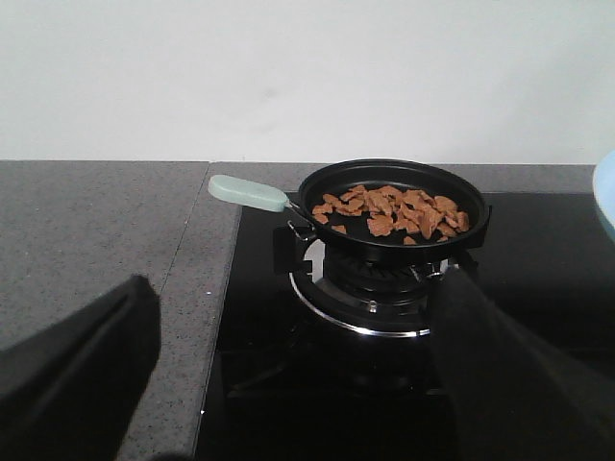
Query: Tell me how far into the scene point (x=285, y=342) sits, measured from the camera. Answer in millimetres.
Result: Roughly 384 mm from the viewpoint.
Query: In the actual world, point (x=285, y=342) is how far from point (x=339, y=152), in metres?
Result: Approximately 0.373 m.
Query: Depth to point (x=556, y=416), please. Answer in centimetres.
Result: Somewhere near 7.2 cm.
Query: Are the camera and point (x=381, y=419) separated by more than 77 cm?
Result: No
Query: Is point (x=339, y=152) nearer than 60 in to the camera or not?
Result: Yes
